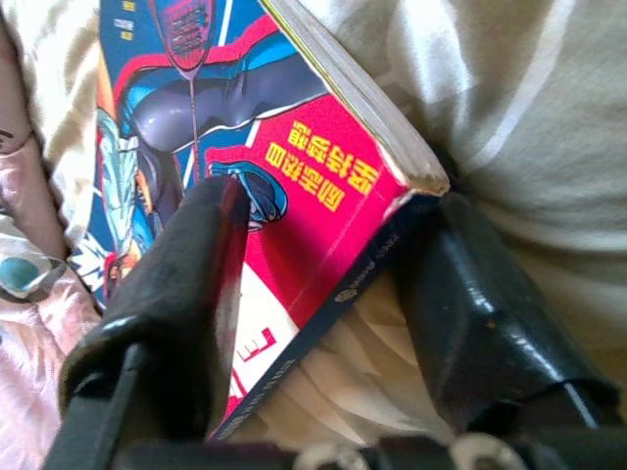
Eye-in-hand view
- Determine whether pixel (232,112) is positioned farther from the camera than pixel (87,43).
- no
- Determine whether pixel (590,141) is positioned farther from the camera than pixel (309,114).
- no
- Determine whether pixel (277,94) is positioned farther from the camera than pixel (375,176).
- yes
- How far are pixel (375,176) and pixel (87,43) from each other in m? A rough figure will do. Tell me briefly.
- ~0.17 meters
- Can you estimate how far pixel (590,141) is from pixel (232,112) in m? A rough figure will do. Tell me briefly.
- approx 0.08 meters
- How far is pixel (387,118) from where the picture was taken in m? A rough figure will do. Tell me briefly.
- 0.08 meters.
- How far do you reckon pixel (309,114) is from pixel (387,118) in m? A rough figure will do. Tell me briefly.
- The distance is about 0.02 meters.
